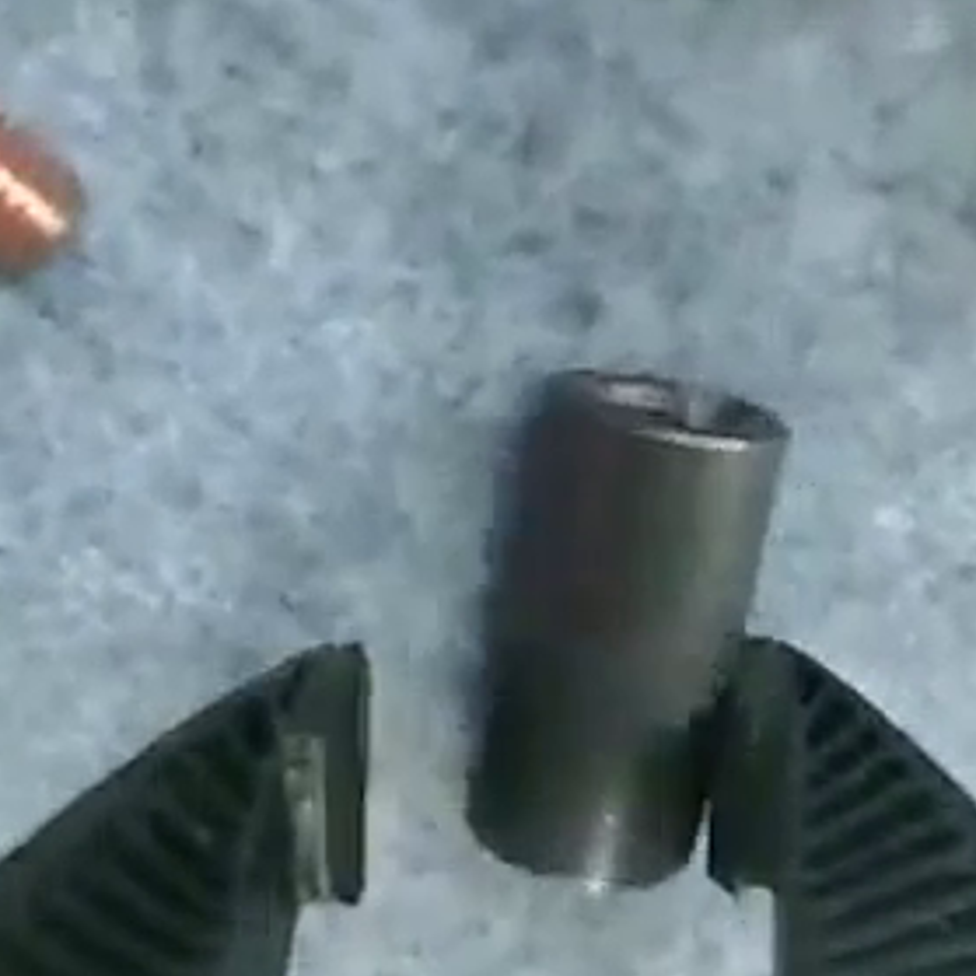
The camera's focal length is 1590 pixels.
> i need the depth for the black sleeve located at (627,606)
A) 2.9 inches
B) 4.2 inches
B) 4.2 inches
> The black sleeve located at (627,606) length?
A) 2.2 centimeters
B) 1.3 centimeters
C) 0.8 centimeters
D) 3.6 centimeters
D) 3.6 centimeters
